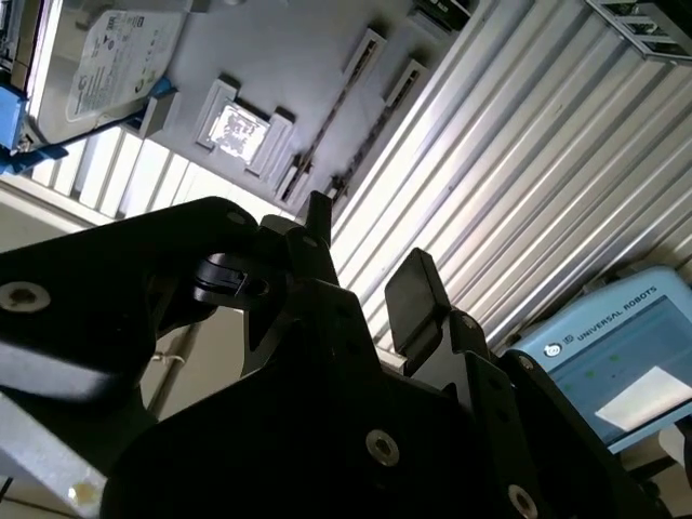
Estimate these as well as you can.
From the point at (623, 252), how far is the point at (415, 117)?
1) 23.8 cm
2) 11.1 cm
-> 1) 23.8 cm
Compare the point at (653, 157) with the point at (38, 30): which one is closer to the camera?
1) the point at (653, 157)
2) the point at (38, 30)
-> 2) the point at (38, 30)
The point at (623, 252): less than 55 cm from camera?
1) Yes
2) No
-> 1) Yes
What depth would a depth sensor at the camera report for the point at (415, 117)?
1) 152.2 cm
2) 33.7 cm
3) 71.6 cm
-> 2) 33.7 cm
Are the camera and the point at (664, 223) separated by more than 52 cm?
1) Yes
2) No
-> 2) No
Tell me the distance from the camera to the point at (433, 117).
1) 23.9 cm
2) 33.6 cm
-> 2) 33.6 cm
What depth does the camera see the point at (355, 191) at?
1) 8.5 cm
2) 17.6 cm
3) 36.3 cm
-> 3) 36.3 cm
